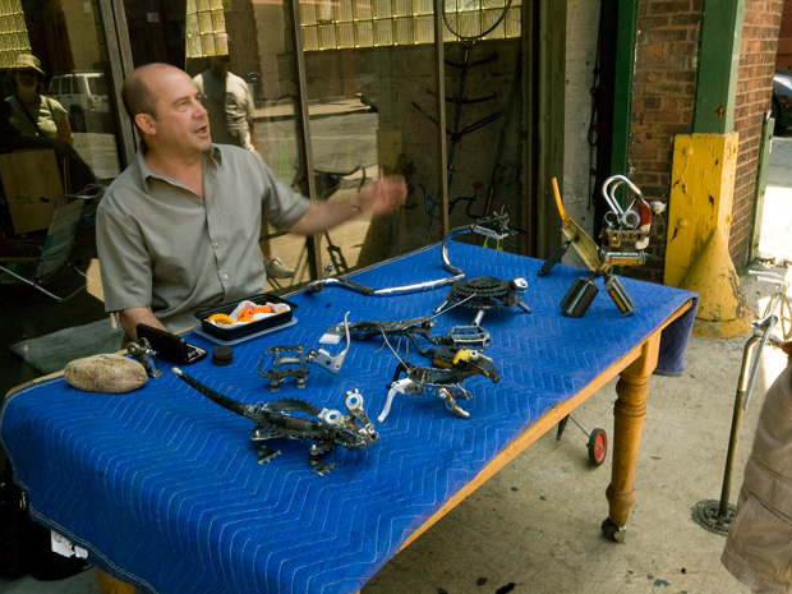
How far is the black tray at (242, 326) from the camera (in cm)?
210.9
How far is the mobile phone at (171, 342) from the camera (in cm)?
188.9
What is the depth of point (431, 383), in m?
1.62
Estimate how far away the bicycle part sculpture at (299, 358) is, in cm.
173.6
